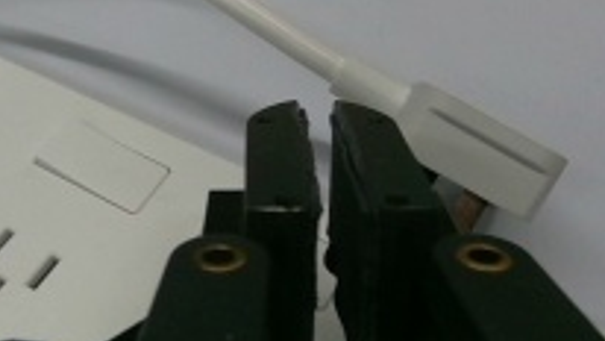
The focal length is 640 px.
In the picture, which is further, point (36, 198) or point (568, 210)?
point (568, 210)

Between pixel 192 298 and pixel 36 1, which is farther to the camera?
pixel 36 1

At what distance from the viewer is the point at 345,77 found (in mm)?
150

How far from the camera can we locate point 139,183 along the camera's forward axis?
139mm

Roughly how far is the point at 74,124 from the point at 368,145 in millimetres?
88

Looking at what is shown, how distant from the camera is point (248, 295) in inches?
2.46

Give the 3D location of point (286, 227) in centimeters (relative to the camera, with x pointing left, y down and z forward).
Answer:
(0.2, 0.6, 7.5)

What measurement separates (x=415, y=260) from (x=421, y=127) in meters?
0.067

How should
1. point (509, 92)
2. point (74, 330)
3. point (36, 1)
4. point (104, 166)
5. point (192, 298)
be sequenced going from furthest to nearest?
point (36, 1)
point (509, 92)
point (104, 166)
point (74, 330)
point (192, 298)

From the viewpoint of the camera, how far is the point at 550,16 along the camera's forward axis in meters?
0.213

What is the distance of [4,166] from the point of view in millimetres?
141

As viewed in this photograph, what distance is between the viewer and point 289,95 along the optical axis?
0.190 metres

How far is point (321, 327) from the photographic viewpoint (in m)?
0.103

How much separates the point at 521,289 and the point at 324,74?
96 mm

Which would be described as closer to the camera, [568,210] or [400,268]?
[400,268]

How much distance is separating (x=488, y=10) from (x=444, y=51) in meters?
0.027

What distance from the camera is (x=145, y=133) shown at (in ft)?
0.484

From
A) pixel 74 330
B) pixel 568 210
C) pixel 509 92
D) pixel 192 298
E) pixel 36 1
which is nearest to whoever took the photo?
pixel 192 298

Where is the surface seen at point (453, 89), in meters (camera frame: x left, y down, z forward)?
(-0.045, -0.024, 0.192)

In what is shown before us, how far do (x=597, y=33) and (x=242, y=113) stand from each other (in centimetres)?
11.8

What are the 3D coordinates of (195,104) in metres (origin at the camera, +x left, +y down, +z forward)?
(0.032, -0.020, 0.187)

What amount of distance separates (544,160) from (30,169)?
111 mm

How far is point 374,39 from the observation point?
0.673 ft
